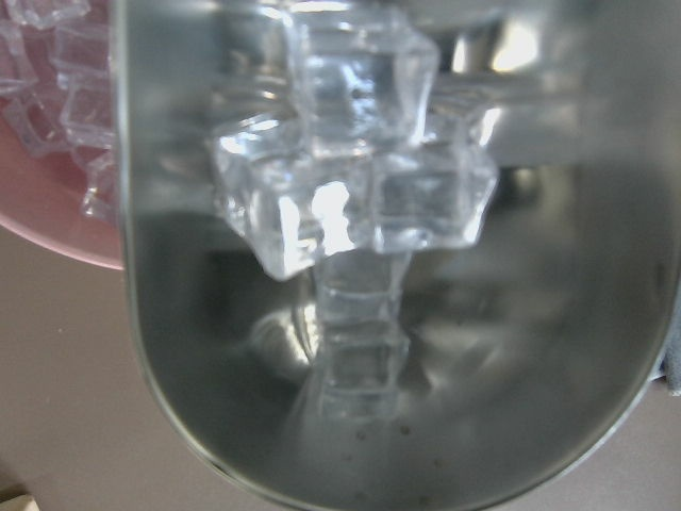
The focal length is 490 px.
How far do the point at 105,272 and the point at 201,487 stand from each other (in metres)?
0.143

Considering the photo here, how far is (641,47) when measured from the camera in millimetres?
178

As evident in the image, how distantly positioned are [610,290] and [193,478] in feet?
0.838

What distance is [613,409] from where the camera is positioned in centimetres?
17.9

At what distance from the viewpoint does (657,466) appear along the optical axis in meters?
0.386

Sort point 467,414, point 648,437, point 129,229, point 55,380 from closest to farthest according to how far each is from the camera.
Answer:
1. point 129,229
2. point 467,414
3. point 55,380
4. point 648,437

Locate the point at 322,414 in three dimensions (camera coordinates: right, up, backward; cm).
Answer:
(-0.7, -5.7, -17.3)

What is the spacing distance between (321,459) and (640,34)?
0.614 ft

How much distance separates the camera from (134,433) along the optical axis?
0.290 metres

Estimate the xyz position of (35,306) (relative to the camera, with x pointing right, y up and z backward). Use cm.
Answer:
(-16.9, -2.9, -27.0)

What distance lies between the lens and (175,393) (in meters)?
0.158

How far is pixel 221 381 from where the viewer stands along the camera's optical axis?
0.168m

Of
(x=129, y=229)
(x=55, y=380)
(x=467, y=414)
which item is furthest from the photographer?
(x=55, y=380)

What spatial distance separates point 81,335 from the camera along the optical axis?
0.277m

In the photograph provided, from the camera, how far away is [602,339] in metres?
0.189

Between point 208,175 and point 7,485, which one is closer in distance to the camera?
point 208,175

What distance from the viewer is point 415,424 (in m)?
0.177

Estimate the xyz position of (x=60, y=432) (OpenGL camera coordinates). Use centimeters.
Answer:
(-16.1, -10.2, -28.1)

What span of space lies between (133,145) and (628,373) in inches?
7.47

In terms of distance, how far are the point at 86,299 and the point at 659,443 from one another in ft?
1.391

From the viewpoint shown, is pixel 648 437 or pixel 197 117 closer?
pixel 197 117

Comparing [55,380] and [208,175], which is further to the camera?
[55,380]
